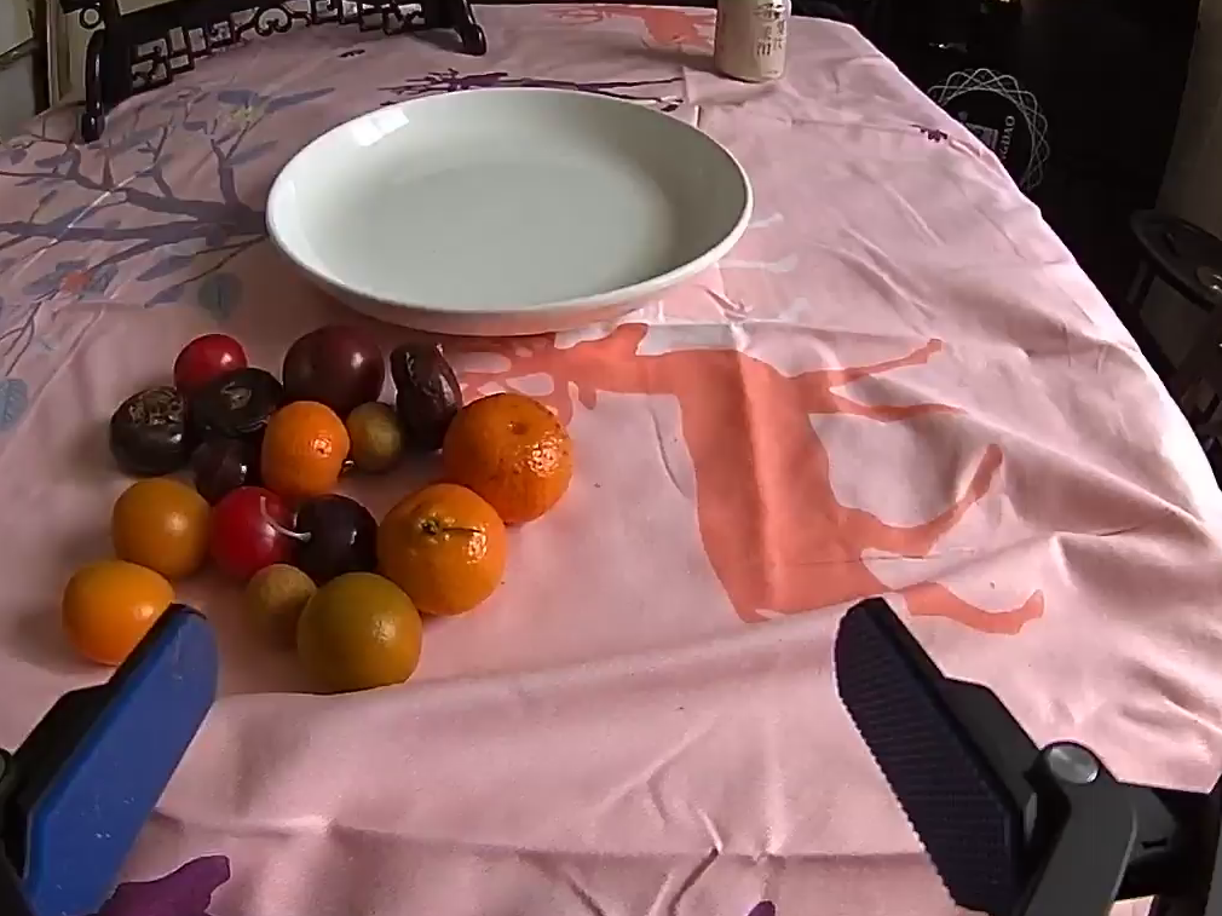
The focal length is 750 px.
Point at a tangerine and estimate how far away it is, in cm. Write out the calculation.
Pixel: (442, 543)
Endpoints: (399, 503), (490, 594)
Span in the image = √((490 - 399)² + (594 - 503)²) = 129 px
Actual span ≈ 4.0 cm
Depth = focal length × actual span / span in the image = 750 × 4.0 / 129 = 23.3 cm
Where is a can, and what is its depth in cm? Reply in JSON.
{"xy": [751, 7], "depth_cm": 55.2}
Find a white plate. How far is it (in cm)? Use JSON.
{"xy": [489, 209], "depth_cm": 41.0}
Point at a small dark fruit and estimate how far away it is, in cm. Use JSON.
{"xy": [153, 422], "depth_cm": 27.1}
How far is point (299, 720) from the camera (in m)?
0.181
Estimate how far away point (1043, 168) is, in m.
1.183
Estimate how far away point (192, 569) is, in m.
0.234
